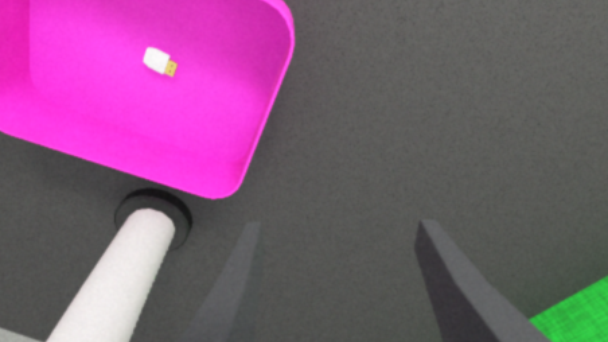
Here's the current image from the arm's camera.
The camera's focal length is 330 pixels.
The plug near (160,62): still ahead of the fingertips after they advance 30 cm in the direction they face? No
Let me know if the bin near (94,30) or the spot at pixel (362,100) is nearer to the fingertips. The spot at pixel (362,100)
How far must you still advance to be level with the spot at pixel (35,58)? I need it in cm. Approximately 22.3 cm
Would lining up on the plug near (160,62) mean heading right? No
how much left or right till im lined up with the spot at pixel (35,58)
I need it in cm. Left by 27.4 cm
